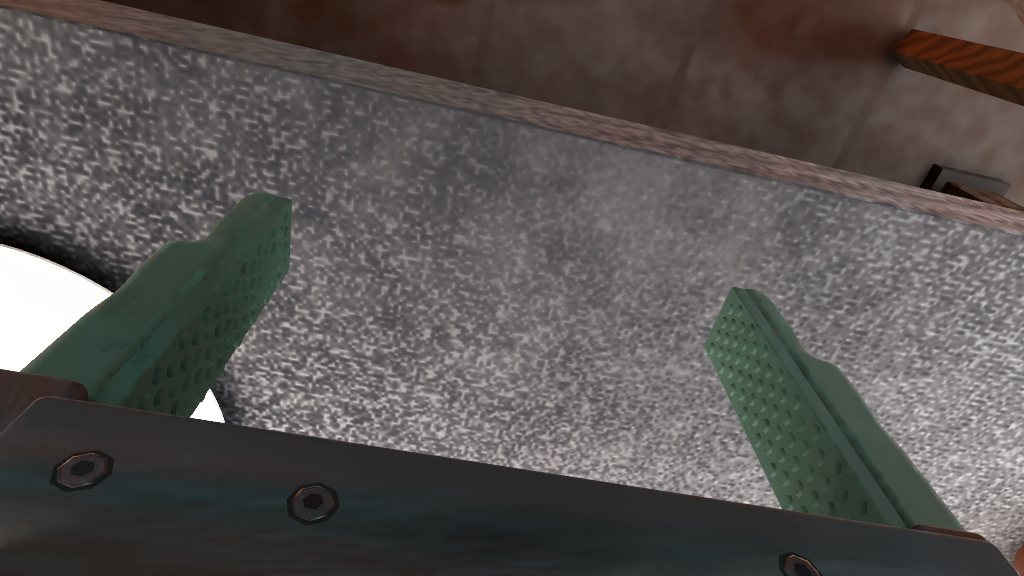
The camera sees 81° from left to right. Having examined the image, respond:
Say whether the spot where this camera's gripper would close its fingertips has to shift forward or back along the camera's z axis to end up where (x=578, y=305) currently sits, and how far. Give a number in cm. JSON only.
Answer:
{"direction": "forward", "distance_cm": 20.3}

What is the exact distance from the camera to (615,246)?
1.102 ft

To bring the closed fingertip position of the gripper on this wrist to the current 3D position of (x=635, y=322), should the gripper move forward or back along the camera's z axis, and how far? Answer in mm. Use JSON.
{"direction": "forward", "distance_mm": 209}

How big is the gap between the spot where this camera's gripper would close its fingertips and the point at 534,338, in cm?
21.8

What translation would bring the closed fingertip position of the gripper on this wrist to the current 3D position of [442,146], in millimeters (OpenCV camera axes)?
(-36, -70, 154)

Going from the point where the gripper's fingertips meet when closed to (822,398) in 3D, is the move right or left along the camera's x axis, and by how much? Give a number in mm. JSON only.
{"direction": "right", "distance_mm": 60}

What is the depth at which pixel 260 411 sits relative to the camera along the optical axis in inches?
15.61

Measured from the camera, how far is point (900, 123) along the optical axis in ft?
3.482

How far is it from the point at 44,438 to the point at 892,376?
17.26 inches

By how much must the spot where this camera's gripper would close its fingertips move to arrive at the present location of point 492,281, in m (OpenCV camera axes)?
(-0.012, -0.001, 0.194)

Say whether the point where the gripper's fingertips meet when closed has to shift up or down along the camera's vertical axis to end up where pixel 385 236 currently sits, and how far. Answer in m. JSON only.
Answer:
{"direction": "up", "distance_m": 0.026}

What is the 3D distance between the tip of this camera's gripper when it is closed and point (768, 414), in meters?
0.067

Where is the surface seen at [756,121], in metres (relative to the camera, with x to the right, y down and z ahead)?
(0.434, -0.295, 1.059)

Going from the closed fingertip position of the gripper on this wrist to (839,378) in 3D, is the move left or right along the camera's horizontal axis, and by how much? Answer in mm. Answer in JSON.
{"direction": "right", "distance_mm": 68}

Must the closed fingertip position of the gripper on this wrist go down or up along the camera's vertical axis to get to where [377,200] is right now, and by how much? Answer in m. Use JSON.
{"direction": "up", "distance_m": 0.044}

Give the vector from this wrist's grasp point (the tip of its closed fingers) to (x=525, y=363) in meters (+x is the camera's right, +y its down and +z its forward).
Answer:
(0.008, 0.050, 0.225)

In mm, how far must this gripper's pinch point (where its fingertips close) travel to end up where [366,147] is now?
185

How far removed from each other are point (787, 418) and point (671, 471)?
0.330 meters

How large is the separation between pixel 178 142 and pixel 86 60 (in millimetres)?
51

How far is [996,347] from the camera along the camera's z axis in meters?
0.372
